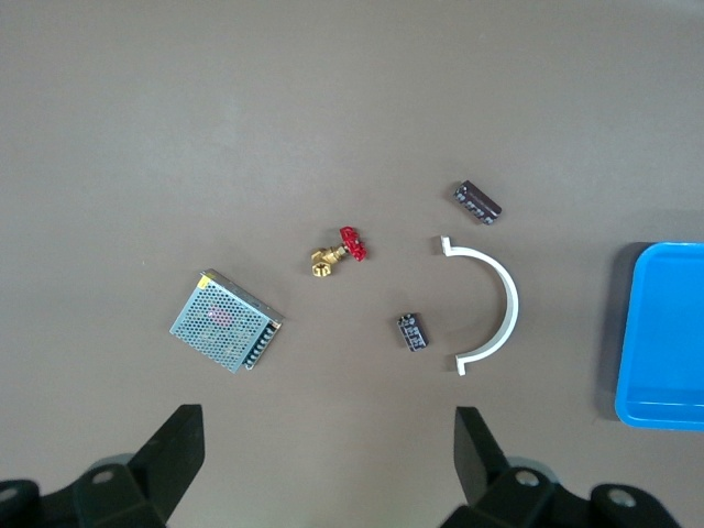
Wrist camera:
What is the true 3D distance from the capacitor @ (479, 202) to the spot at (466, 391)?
278 mm
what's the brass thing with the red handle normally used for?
Shutting fluid or gas flow on and off
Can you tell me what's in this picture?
A top-down view of a grey surface holding a perforated metal power supply, a small brass valve, two dark cylindrical capacitors, a curved white handle and part of a blue tray, with black gripper fingers at the bottom edge.
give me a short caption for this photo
Assorted hardware parts laid out on a plain grey surface in front of a robot gripper.
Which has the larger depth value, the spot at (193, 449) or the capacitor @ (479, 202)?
I think the capacitor @ (479, 202).
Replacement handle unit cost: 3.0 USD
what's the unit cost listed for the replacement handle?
The replacement handle is listed at 3.0 USD.
